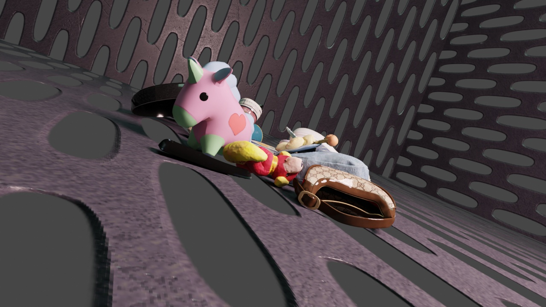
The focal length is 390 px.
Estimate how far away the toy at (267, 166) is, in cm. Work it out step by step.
Edges: (228, 144), (294, 178)
Physical size: about 13.0 cm
Size in pixels = sqrt((294 - 228)^2 + (178 - 144)^2) = 74 px
Distance = focal length * physical size / size in pixels = 390 * 13.0 / 74 = 68.5 cm
